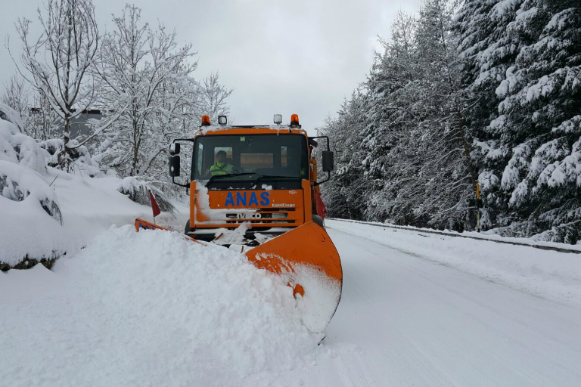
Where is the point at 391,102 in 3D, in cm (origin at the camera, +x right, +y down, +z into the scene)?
(700, -632, 2553)

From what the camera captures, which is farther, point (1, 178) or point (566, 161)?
point (566, 161)

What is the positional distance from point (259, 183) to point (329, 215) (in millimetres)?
38994

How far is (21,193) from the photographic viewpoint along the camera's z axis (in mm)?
4391

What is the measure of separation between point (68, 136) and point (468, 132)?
15831 millimetres

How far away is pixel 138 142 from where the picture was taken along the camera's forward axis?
13992mm

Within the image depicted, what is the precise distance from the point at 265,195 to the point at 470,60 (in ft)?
50.9

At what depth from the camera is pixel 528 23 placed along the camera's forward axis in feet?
40.9

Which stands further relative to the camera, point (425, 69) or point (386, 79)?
point (386, 79)

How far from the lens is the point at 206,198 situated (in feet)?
17.2

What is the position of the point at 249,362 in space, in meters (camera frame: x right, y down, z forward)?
(-0.31, 1.26, 2.75)

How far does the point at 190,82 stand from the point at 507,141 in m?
13.0

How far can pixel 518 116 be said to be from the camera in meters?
13.1

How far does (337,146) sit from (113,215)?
36.9m

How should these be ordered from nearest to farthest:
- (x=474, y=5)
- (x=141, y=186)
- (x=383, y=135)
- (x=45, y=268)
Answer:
(x=45, y=268)
(x=141, y=186)
(x=474, y=5)
(x=383, y=135)

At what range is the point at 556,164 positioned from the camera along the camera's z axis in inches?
439

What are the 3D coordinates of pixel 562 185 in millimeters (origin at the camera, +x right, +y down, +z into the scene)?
(8046, -235, 10891)

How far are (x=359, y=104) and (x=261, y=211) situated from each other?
108 ft

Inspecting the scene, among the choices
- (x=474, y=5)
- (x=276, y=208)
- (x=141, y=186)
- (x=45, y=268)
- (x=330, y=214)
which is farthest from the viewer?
(x=330, y=214)

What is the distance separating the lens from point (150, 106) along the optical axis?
13.5 metres

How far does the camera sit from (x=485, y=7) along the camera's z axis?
1620cm

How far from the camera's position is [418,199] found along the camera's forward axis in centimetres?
2042
